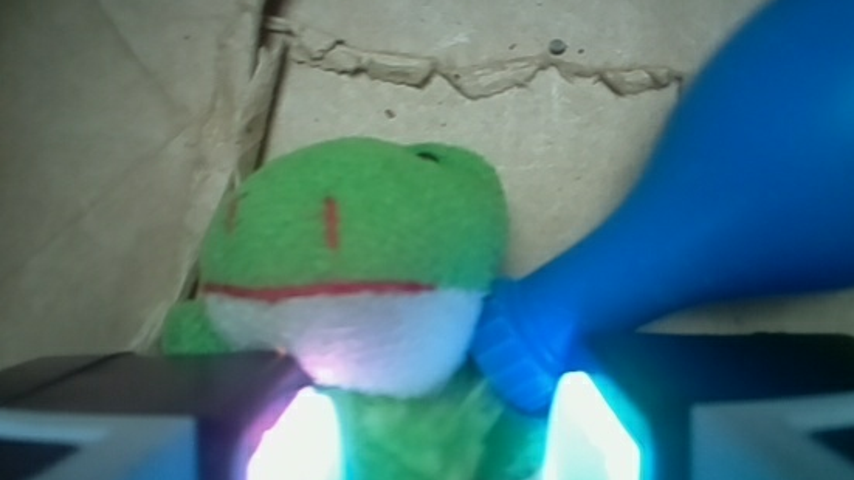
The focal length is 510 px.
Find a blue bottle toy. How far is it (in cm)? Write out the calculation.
Pixel: (789, 181)
Edges: (687, 93), (853, 284)
Span in the image = √((853 − 687)² + (284 − 93)²) = 253 px
Real span ≈ 2.6 cm
Distance from the camera = focal length × real span / span in the image = 510 × 2.6 / 253 = 5.2 cm
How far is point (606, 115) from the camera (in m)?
0.077
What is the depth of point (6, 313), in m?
0.082
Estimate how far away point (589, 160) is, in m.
0.076
